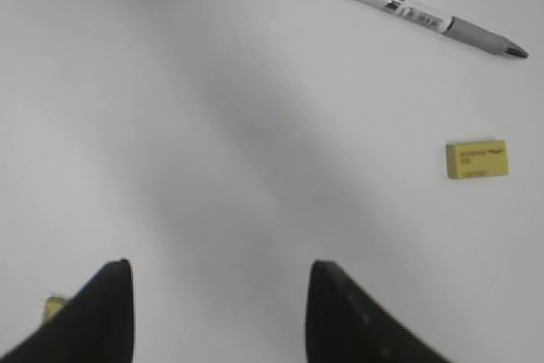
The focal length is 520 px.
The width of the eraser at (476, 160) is 2 cm.
